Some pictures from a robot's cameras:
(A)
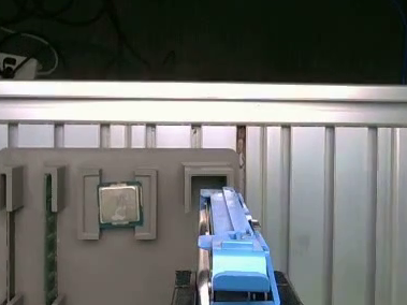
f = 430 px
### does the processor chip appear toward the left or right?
left

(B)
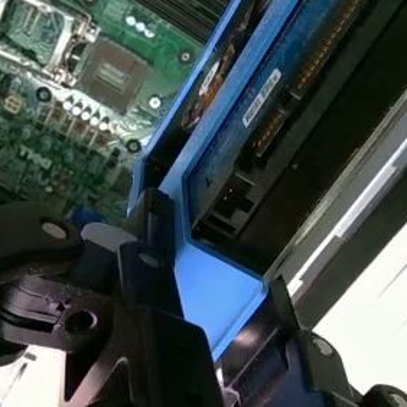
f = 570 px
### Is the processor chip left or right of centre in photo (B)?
left

